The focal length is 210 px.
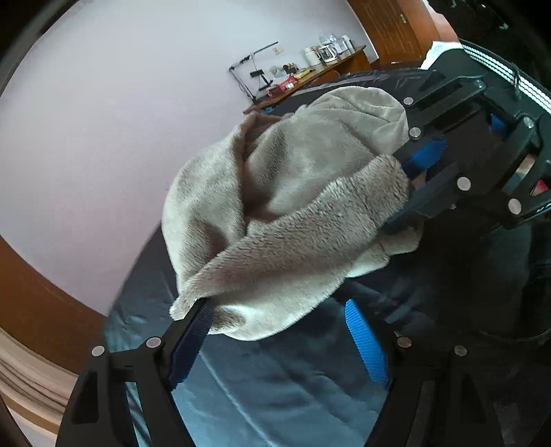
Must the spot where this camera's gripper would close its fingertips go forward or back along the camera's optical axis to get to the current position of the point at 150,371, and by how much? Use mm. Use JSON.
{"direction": "back", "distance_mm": 79}

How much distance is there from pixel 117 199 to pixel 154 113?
71.1 cm

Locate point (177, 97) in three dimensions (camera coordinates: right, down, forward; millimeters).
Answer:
(-801, -1120, 1259)

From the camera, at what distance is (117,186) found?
123.3cm

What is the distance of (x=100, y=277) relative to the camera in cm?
129.8

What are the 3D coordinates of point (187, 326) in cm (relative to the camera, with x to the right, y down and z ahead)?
(-3.8, 3.7, 7.9)

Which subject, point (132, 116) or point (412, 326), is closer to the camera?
point (412, 326)

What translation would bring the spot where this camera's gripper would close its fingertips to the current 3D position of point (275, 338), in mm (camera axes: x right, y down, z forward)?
(-3, 55, 48)

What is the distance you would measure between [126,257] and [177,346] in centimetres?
182.0

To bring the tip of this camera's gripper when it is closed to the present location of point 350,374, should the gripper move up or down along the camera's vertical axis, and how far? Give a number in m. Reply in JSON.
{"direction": "down", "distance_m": 0.065}

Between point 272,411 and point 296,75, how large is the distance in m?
2.150

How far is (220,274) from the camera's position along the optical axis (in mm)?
96

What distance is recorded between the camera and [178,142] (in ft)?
4.656

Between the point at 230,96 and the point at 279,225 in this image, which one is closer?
the point at 279,225

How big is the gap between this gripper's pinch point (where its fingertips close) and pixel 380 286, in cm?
8.5

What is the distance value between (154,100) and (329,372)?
6.047 feet

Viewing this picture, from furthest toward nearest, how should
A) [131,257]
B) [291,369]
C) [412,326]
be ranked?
[131,257]
[291,369]
[412,326]

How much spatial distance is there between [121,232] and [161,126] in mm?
884

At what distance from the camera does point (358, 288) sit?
16.6 cm

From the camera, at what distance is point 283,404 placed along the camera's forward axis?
0.137 meters

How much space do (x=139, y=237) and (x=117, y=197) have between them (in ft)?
1.245

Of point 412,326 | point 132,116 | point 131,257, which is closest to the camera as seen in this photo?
point 412,326

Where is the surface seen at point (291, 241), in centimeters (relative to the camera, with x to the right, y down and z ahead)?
(0.6, 0.1, 9.4)

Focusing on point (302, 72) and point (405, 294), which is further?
point (302, 72)

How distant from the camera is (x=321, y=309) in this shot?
173 millimetres

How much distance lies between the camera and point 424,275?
13.5 cm

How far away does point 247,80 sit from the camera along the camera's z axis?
1.526 metres
